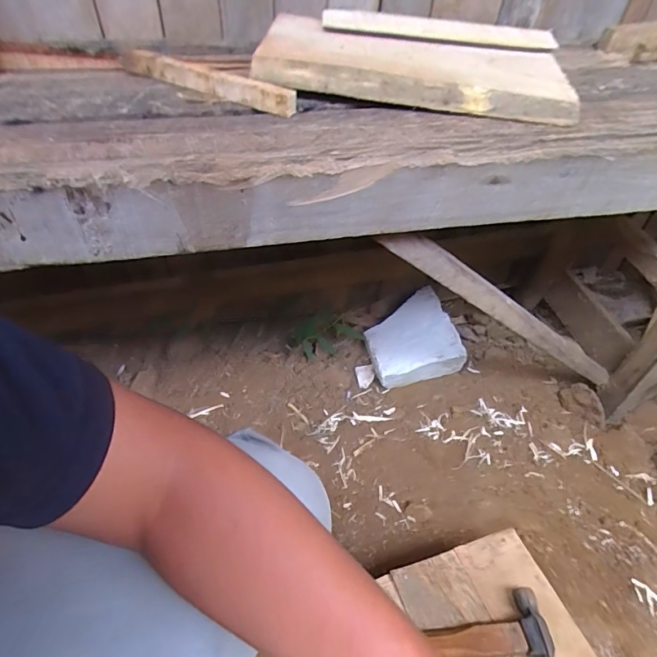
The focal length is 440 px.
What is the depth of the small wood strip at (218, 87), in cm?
47.0
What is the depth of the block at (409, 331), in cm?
105.7
